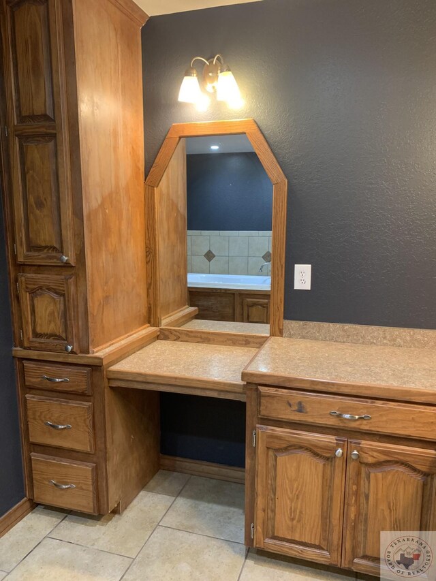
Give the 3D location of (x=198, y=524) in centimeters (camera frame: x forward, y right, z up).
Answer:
(194, -9, -108)

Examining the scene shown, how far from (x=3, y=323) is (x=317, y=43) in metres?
1.84

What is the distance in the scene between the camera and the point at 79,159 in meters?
1.66

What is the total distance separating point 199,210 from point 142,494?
1.48 m

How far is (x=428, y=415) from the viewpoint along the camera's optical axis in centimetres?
137

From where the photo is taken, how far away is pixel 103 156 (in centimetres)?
179

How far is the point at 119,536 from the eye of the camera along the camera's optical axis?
1.84m

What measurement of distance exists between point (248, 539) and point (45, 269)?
1.39 metres

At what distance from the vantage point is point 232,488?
87.3 inches

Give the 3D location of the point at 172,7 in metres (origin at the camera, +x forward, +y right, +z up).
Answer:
(1.94, -0.21, 1.31)

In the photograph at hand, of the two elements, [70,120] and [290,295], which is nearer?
[70,120]

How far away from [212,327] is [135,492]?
0.91 m

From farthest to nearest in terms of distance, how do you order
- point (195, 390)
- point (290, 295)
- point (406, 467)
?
point (290, 295), point (195, 390), point (406, 467)

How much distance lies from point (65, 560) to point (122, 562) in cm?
23

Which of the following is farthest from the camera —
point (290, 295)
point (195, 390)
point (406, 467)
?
point (290, 295)

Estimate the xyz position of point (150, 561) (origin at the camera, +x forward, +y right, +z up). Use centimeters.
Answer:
(171, -28, -111)

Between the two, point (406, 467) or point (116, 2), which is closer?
point (406, 467)

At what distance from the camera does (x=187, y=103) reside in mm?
2035

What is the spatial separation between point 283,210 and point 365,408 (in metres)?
0.96

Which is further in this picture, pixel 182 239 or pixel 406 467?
pixel 182 239

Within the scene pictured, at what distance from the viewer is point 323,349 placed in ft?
6.06

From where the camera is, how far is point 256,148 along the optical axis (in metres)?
1.95

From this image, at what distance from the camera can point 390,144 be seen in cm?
181
